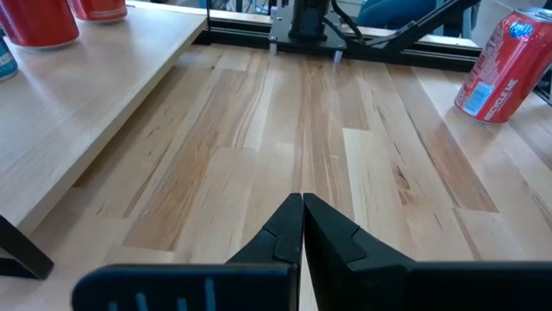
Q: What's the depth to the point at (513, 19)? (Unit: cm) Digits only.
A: 29.2
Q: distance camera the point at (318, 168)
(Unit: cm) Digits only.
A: 26.7
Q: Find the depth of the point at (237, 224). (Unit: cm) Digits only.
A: 21.5
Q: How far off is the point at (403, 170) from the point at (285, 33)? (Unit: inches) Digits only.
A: 12.2
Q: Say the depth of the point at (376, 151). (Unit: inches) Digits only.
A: 11.6
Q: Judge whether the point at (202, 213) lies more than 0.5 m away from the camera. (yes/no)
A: no
